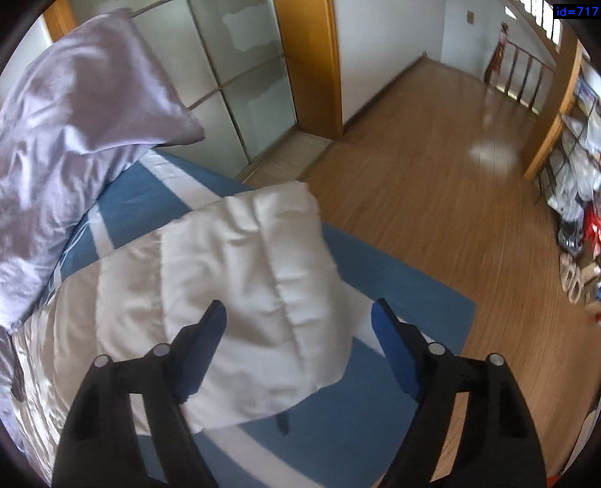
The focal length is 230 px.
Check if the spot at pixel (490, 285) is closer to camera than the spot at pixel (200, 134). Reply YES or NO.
NO.
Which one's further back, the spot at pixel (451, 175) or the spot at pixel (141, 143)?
The spot at pixel (451, 175).
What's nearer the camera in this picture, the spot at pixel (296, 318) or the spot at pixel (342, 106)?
The spot at pixel (296, 318).
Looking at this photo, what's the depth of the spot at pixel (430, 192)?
38.0 inches.
